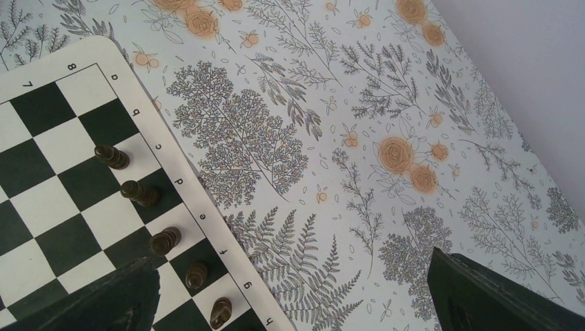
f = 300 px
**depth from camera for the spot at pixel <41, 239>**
Around 23.6 centimetres.

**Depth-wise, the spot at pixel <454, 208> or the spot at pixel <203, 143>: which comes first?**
The spot at pixel <203, 143> is closer.

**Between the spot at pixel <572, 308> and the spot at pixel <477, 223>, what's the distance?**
Close to 15.2 centimetres.

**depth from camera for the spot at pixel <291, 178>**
Looks like 28.8 centimetres.

